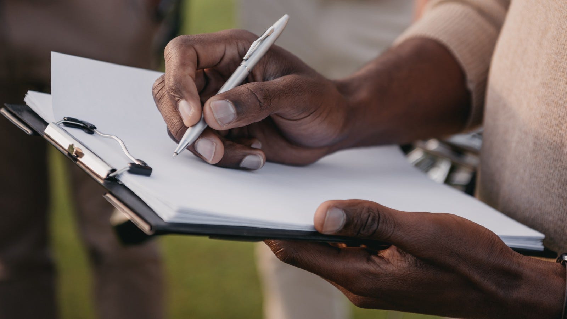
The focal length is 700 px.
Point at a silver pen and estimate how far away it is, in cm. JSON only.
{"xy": [237, 76], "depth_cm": 46.6}
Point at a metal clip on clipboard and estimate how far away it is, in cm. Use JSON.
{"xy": [89, 154], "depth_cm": 41.5}
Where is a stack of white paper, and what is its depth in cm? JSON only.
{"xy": [240, 188], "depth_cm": 43.5}
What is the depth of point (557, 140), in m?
0.460
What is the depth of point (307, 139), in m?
0.531
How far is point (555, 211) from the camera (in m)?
0.469
